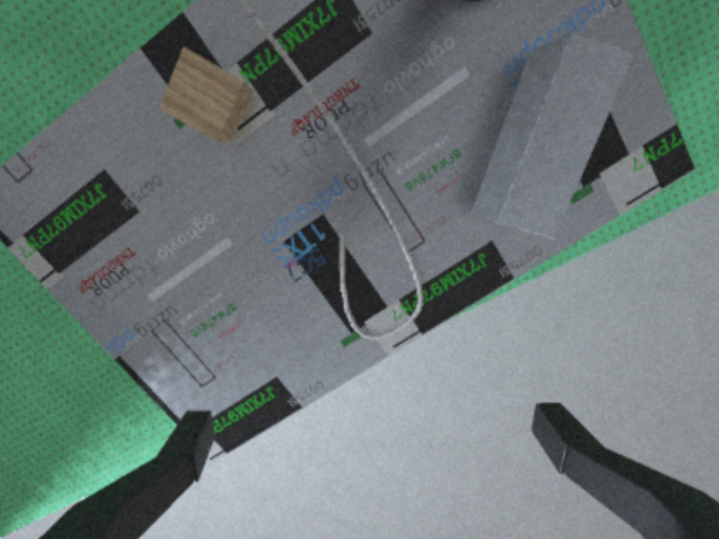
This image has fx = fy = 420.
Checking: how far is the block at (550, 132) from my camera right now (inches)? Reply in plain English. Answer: Seen from the camera, the block at (550, 132) lies at a depth of 12 inches.
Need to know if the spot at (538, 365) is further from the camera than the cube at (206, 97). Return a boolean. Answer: true
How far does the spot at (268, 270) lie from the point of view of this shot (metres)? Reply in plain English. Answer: Looking through the camera, the spot at (268, 270) is about 0.38 metres away.
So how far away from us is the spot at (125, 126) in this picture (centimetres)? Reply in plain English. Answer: The range from the camera to the spot at (125, 126) is 34 centimetres.
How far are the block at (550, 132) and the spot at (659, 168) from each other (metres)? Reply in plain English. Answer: The block at (550, 132) and the spot at (659, 168) sit about 0.14 metres from each other.
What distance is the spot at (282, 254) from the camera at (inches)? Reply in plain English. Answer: Along the camera's viewing axis, the spot at (282, 254) is 15 inches out.
